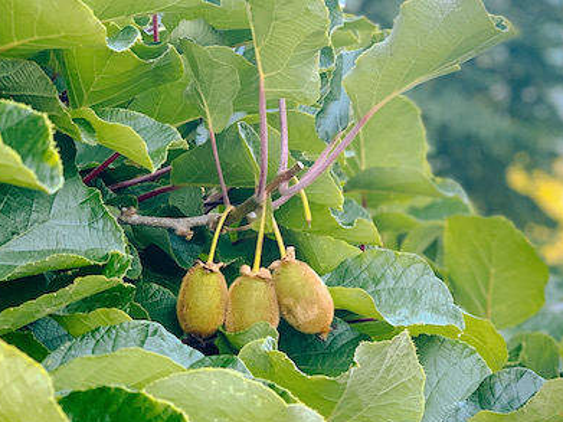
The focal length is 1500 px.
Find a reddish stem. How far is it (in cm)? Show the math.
Location: (140, 179)
Edges: (108, 189), (170, 169)
Apparent size = √((170 − 108)² + (189 − 169)²) = 65 px
Actual size ≈ 4.7 cm
Depth = focal length × actual size / apparent size = 1500 × 4.7 / 65 = 108.5 cm
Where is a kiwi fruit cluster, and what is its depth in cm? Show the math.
Location: (254, 298)
Edges: (179, 301), (330, 295)
Apparent size = √((330 − 179)² + (301 − 295)²) = 151 px
Actual size ≈ 9.8 cm
Depth = focal length × actual size / apparent size = 1500 × 9.8 / 151 = 97.4 cm
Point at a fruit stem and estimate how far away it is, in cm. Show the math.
Location: (259, 238)
Edges: (255, 271), (265, 203)
Apparent size = √((265 − 255)² + (271 − 203)²) = 69 px
Actual size ≈ 4.5 cm
Depth = focal length × actual size / apparent size = 1500 × 4.5 / 69 = 97.8 cm
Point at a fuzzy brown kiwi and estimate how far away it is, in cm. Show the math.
Location: (303, 295)
Edges: (282, 259), (324, 337)
Apparent size = √((324 − 282)² + (337 − 259)²) = 89 px
Actual size ≈ 5.7 cm
Depth = focal length × actual size / apparent size = 1500 × 5.7 / 89 = 96.1 cm
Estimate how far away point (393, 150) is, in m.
1.34
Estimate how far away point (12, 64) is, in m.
0.96
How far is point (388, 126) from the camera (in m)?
1.33
